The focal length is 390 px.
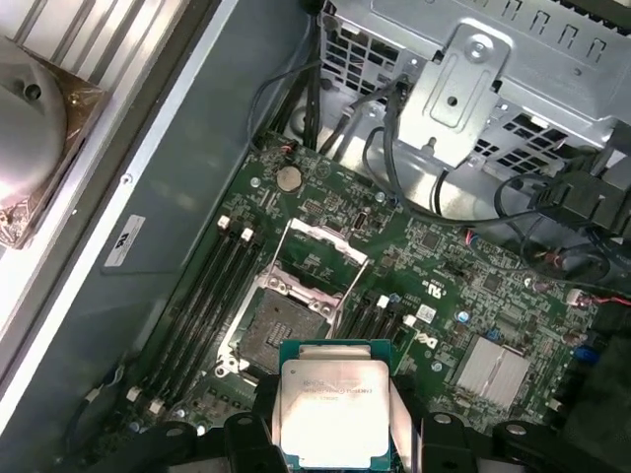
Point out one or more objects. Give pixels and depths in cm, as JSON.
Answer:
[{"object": "cover", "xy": [341, 245], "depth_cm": 31.2}, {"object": "motherboard", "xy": [445, 296], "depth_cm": 30.8}]

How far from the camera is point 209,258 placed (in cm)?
31.0

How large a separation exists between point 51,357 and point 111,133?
221 mm

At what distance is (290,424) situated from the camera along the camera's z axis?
0.506 ft

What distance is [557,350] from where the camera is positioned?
304 millimetres

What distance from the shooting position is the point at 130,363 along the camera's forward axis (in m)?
0.303

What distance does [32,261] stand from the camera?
34.0 cm

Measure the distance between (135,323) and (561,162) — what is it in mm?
323

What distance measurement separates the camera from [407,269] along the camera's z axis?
12.21 inches

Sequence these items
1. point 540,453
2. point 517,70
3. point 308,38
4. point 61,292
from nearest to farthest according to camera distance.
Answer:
1. point 540,453
2. point 61,292
3. point 517,70
4. point 308,38

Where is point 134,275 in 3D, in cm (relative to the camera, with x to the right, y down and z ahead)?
(-10.8, 2.1, 23.5)

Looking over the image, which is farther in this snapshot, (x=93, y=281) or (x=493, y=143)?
(x=493, y=143)

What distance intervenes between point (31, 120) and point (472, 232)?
1.150 ft

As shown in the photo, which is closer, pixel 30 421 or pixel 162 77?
pixel 162 77

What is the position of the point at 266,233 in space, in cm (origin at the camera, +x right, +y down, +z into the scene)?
(-3.7, -0.6, 31.4)

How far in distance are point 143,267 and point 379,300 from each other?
0.164 meters

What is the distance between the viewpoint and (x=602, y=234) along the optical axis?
242mm

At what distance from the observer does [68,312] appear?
0.170 meters
